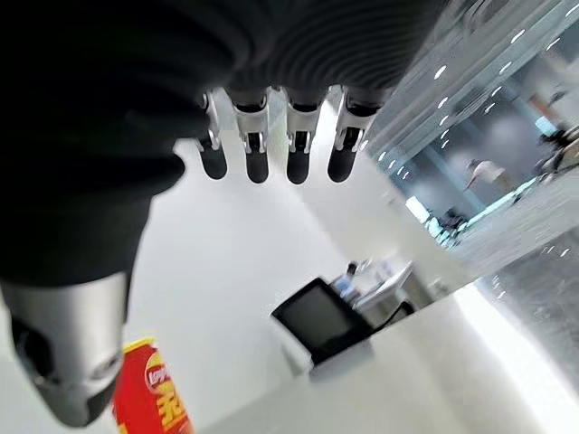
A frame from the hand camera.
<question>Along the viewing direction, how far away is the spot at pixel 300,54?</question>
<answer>It's 7.1 centimeters away.</answer>
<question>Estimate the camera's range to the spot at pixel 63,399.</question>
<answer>Maybe 6.1 centimeters.</answer>
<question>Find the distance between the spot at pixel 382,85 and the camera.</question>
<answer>8.7 centimeters or so.</answer>
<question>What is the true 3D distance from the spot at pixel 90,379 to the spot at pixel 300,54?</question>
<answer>It's about 8.8 centimeters.</answer>
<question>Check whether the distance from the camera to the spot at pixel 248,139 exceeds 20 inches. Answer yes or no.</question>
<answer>No</answer>
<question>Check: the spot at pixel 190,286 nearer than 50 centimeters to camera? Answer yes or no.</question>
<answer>No</answer>
